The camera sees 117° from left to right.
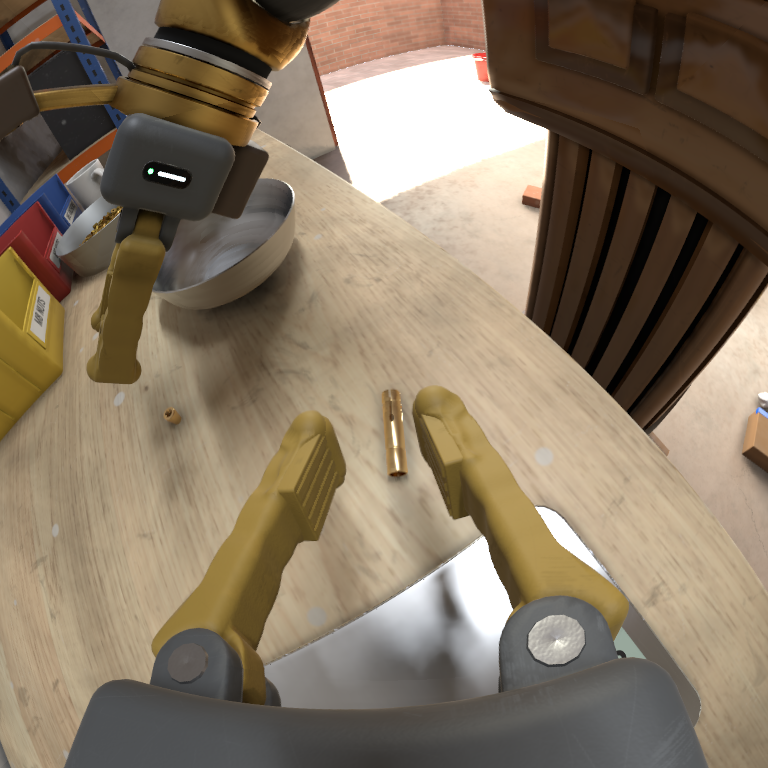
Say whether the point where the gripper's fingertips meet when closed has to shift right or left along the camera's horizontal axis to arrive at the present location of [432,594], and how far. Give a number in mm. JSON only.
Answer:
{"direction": "right", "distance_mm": 24}

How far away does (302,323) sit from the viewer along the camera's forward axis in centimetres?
27.3

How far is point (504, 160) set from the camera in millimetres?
1775

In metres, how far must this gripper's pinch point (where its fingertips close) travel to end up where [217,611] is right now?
0.083

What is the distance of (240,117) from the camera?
114 mm

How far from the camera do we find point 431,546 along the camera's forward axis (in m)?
0.181

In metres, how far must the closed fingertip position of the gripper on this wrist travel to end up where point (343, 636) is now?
0.102

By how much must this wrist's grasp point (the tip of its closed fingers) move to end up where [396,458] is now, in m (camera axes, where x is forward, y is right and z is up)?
(0.063, 0.009, -0.021)

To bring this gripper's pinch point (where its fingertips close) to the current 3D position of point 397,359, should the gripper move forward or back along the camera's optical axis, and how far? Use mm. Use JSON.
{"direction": "forward", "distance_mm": 108}

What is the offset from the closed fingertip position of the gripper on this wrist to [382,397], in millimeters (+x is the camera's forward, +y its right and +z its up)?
(86, 1, 11)

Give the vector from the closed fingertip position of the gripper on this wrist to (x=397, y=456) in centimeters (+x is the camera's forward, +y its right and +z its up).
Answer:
(6.4, 0.9, -2.0)

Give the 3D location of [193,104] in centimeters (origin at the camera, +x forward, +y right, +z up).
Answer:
(9.6, -6.7, 9.9)

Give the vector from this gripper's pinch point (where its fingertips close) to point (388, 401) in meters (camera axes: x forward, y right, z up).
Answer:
(0.081, 0.005, 0.008)

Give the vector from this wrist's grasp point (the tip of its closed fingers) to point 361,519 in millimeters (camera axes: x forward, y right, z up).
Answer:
(60, -10, -55)

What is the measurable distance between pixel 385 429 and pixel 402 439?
0.038 feet

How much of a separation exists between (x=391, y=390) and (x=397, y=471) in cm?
4.9

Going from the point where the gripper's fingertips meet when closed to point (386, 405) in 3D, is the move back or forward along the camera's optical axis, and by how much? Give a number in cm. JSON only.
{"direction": "forward", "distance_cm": 8.1}

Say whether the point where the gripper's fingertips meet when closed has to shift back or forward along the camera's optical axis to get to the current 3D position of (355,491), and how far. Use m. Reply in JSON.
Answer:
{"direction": "forward", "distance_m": 0.069}

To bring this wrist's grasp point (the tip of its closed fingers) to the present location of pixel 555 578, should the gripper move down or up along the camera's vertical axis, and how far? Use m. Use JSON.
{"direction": "down", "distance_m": 0.016}
